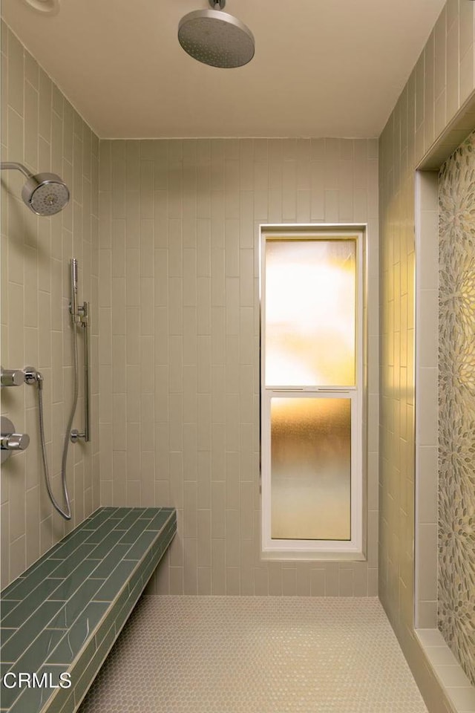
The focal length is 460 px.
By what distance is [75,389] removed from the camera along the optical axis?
2.13 meters

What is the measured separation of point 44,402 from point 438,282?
165cm

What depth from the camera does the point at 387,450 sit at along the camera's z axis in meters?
2.26

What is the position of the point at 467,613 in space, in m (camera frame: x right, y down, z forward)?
(0.77, 0.86, 1.56)

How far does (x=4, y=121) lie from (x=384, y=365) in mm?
1912

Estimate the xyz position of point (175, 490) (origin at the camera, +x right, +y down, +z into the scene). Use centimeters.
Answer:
(-33, 72, 250)

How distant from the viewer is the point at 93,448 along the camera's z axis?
7.99ft

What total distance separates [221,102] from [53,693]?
2238 mm

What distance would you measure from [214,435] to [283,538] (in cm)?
70

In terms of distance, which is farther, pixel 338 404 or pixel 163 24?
pixel 338 404

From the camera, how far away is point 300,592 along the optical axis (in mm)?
2463

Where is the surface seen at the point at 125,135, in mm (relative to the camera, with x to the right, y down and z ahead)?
(-590, -1166, 2453)

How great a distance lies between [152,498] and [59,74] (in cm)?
204

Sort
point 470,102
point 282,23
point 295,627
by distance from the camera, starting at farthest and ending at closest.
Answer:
point 295,627
point 282,23
point 470,102

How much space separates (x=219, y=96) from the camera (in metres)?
2.06

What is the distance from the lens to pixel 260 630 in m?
2.17

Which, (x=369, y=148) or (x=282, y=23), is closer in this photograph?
(x=282, y=23)

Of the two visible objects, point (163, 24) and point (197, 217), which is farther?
point (197, 217)

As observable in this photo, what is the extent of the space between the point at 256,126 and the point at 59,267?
1.20 m

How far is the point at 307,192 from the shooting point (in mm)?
2451

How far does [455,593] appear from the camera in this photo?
1.66 metres

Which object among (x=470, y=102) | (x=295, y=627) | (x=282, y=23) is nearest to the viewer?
(x=470, y=102)

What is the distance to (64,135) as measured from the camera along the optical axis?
2.08m
